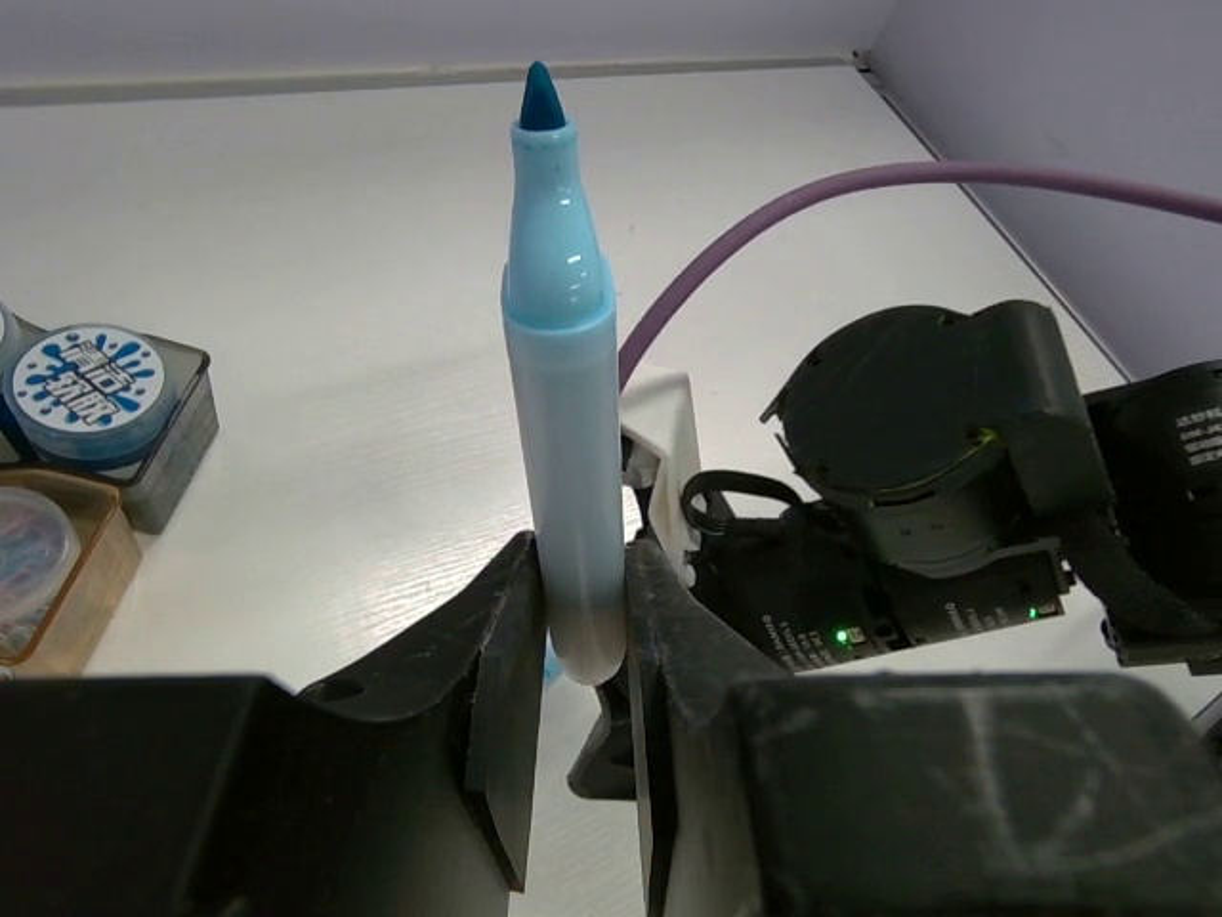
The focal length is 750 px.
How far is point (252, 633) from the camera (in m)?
0.369
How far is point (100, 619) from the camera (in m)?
0.343
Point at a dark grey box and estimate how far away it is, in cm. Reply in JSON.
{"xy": [168, 430], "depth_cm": 34.7}
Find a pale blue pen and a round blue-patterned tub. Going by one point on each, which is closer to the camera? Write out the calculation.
Pale blue pen: at (568, 381), depth ≈ 9.3 cm
Round blue-patterned tub: at (81, 381), depth ≈ 33.2 cm
Compare the depths: 9.3 < 33.2
Closer: pale blue pen
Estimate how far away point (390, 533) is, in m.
0.416
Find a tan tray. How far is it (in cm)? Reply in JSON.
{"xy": [105, 574], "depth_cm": 33.1}
